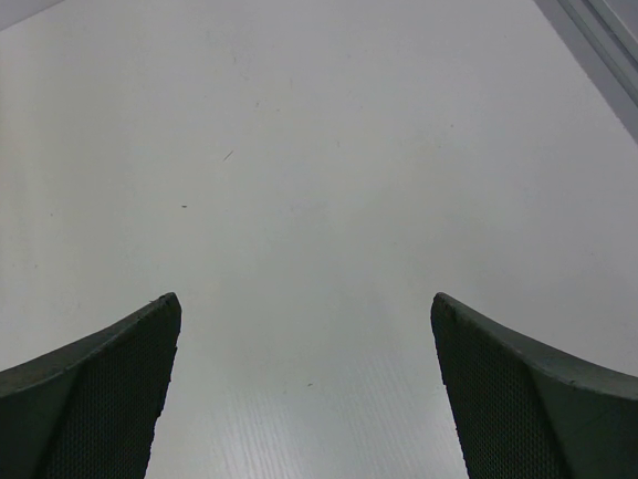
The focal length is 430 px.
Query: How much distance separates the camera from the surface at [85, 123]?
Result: 47.9 cm
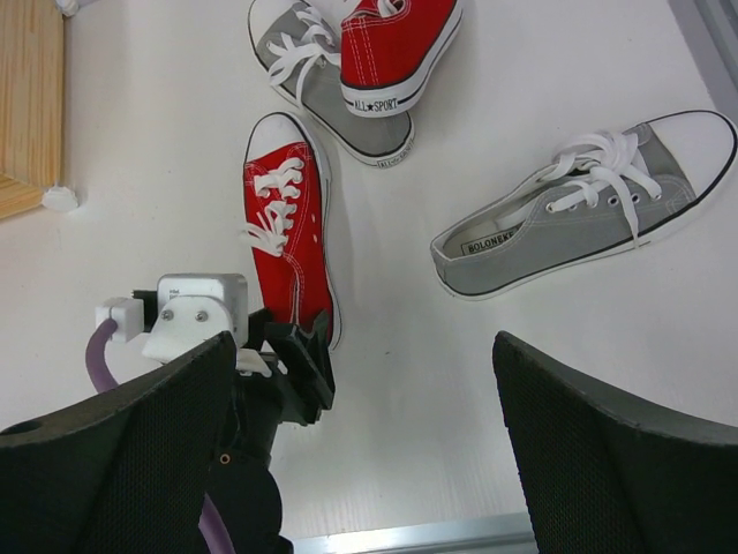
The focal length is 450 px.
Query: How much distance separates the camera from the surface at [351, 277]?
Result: 42.7 cm
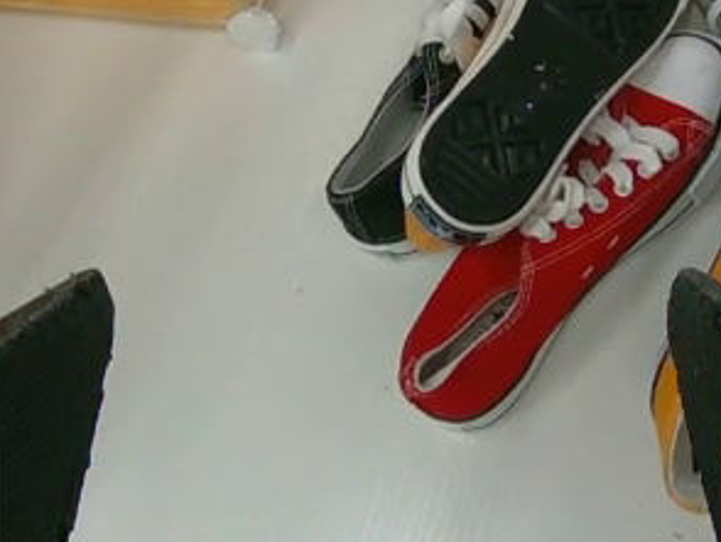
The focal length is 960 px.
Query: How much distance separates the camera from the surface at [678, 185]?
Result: 46.8 cm
